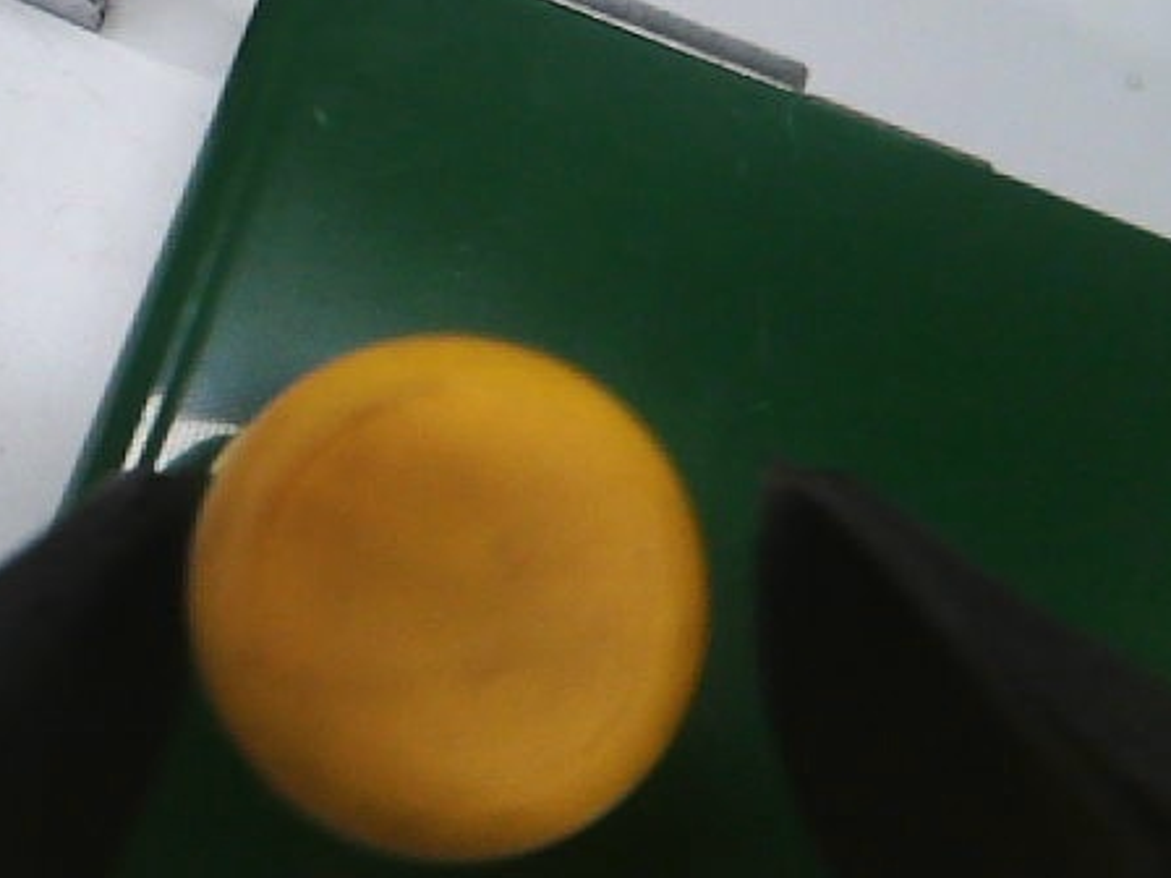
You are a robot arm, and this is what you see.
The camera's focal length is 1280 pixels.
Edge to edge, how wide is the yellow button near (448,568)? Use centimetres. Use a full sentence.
For the yellow button near (448,568), the width is 4.0 centimeters.
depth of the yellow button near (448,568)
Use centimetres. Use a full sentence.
The yellow button near (448,568) has a depth from the camera of 9.6 centimeters.
